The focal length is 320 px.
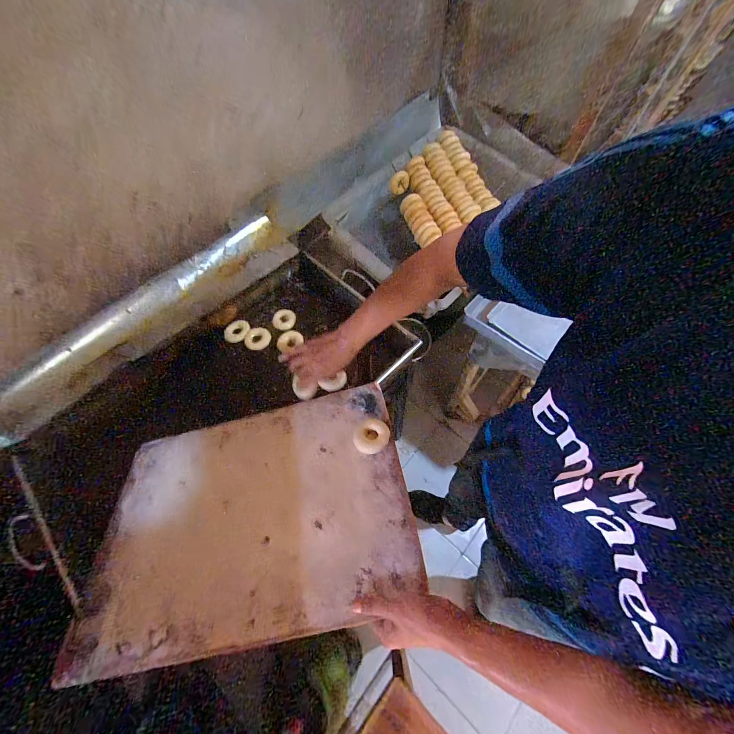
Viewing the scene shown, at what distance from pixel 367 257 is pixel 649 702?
0.97 m

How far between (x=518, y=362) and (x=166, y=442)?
962 mm

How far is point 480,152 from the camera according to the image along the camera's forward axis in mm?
1121

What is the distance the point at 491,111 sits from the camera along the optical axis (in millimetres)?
1040

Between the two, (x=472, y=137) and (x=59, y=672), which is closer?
(x=59, y=672)

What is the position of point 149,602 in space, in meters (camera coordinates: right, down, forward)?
(-0.365, 0.395, 0.531)

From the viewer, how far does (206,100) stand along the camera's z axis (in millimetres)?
627

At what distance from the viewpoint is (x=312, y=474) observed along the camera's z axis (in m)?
0.62

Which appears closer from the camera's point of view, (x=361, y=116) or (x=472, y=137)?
(x=361, y=116)

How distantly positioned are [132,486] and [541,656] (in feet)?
2.60

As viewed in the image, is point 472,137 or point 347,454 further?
point 472,137

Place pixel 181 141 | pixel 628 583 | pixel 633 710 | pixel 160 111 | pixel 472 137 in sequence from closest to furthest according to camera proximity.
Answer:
1. pixel 628 583
2. pixel 633 710
3. pixel 160 111
4. pixel 181 141
5. pixel 472 137

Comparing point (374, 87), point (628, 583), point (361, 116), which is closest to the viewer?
point (628, 583)

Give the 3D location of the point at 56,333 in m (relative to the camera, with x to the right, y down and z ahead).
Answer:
(-0.707, -0.077, 0.720)

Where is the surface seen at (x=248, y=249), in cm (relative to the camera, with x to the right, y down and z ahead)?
(-34.6, -34.4, 92.9)

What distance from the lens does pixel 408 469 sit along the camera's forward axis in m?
1.49

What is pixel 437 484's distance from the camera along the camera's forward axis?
4.812 ft

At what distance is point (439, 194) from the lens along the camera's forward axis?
3.398 ft

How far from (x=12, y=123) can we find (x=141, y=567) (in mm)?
795

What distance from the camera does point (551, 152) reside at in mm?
1092

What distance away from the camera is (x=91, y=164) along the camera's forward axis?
637mm

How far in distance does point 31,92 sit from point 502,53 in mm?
1106

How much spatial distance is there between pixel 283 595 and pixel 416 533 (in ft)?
0.76
